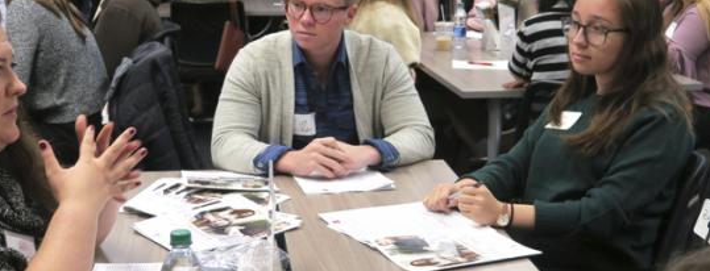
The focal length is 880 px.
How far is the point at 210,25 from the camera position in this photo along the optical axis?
5.80m

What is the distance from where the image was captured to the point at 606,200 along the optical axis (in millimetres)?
2125

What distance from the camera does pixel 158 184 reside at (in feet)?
7.72

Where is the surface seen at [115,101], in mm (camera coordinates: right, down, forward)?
(-756, -107, 2807)

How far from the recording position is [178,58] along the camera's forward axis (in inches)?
231

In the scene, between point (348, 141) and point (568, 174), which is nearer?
point (568, 174)

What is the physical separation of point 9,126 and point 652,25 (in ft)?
5.29

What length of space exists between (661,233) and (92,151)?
140cm

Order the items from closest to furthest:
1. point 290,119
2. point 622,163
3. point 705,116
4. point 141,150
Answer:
point 141,150 < point 622,163 < point 290,119 < point 705,116

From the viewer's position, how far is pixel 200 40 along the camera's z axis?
5843 mm

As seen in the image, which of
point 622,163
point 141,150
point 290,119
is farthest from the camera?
point 290,119

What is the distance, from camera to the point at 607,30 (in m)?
2.32

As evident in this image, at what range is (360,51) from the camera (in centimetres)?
270

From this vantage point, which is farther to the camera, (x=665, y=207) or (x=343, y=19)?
(x=343, y=19)

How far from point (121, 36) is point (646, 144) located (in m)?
2.88

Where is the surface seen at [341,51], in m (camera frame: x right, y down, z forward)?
(-0.04, -0.26, 2.68)

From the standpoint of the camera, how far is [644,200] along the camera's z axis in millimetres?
2144

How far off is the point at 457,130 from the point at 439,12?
1.54m

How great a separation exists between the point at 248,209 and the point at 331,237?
26cm

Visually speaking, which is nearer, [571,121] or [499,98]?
[571,121]

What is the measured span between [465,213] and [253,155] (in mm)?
679

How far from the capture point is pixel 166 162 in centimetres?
281

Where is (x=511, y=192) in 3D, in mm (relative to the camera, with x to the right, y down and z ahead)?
(441, 161, 2461)
